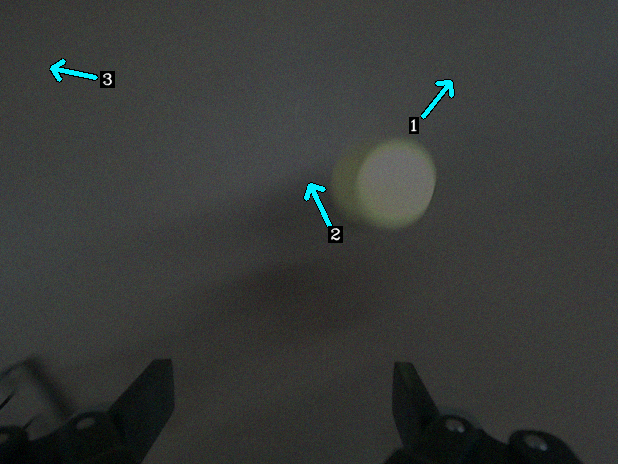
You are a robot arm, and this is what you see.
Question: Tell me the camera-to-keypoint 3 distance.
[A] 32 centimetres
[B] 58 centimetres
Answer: A

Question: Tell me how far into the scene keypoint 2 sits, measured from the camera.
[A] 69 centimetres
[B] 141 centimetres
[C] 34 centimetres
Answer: C

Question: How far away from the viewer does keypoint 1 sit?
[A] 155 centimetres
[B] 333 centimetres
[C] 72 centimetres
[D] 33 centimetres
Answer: D

